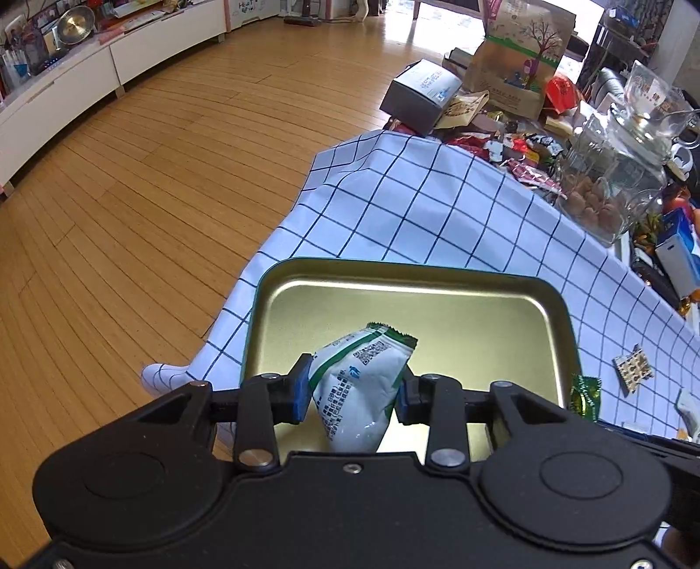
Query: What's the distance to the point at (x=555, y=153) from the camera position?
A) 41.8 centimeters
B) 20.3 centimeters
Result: A) 41.8 centimeters
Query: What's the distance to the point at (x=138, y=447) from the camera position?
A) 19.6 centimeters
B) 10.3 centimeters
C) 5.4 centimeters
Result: C) 5.4 centimeters
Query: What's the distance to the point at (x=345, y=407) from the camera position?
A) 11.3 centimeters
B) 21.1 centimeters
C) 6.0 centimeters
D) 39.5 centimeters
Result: A) 11.3 centimeters
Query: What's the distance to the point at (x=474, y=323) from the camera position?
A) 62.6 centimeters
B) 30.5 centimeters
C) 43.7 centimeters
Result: B) 30.5 centimeters
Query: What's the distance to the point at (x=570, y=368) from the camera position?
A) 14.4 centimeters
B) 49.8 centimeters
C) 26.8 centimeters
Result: C) 26.8 centimeters
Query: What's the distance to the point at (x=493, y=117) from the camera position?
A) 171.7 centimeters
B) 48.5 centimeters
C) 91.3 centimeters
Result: B) 48.5 centimeters
